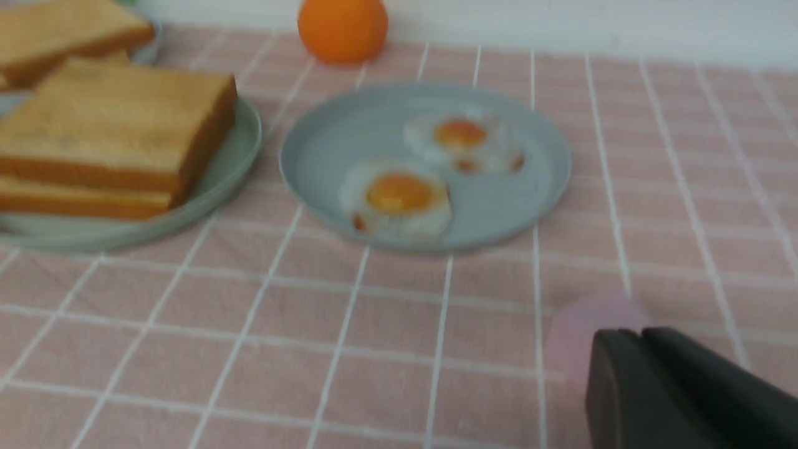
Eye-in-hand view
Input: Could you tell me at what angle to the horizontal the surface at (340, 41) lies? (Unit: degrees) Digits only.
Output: 87
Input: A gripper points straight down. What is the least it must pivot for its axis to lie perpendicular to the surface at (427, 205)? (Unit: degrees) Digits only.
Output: 22
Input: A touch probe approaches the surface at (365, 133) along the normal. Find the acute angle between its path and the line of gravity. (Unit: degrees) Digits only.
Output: 0
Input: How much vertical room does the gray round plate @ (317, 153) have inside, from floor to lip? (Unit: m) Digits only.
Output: 0.013
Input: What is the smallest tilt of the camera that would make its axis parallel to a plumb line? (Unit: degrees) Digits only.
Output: 49
